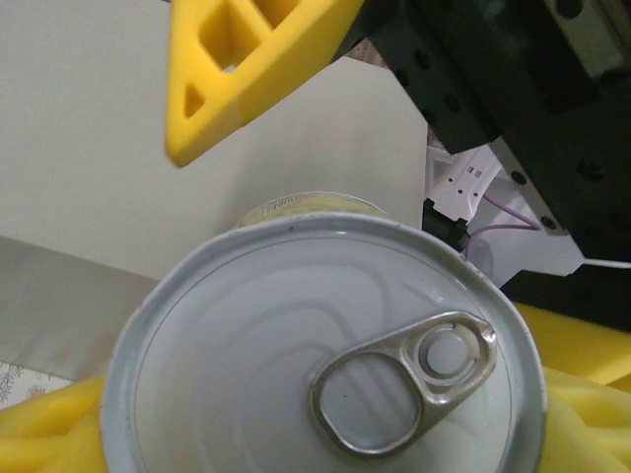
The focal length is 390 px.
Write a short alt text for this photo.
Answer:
A top-down view of a can with a pull tab between yellow gripper fingers.
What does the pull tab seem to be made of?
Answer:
Shiny metal
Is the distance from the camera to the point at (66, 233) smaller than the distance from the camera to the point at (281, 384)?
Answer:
No
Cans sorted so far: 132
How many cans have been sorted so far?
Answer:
So far, 132 cans have been sorted.
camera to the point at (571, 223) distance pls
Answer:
About 115 mm
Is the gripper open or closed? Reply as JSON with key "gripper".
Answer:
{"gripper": "open"}
